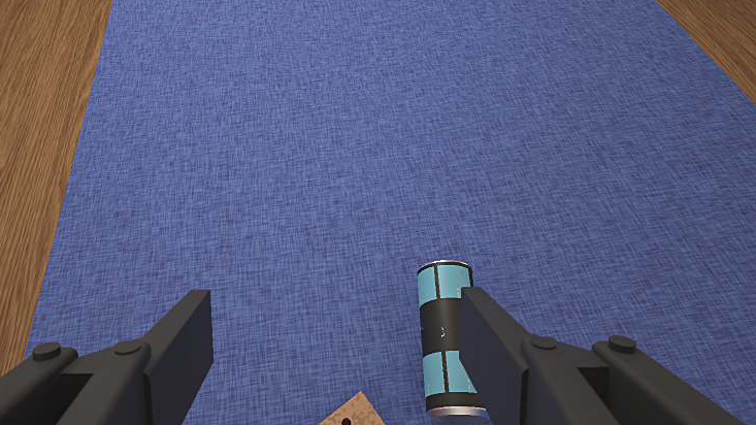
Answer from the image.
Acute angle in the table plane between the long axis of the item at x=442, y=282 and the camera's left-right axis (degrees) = 89
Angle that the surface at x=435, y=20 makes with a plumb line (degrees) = 90
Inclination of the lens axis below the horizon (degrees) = 58
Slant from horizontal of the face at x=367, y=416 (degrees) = 0
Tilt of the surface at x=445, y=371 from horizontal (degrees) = 27
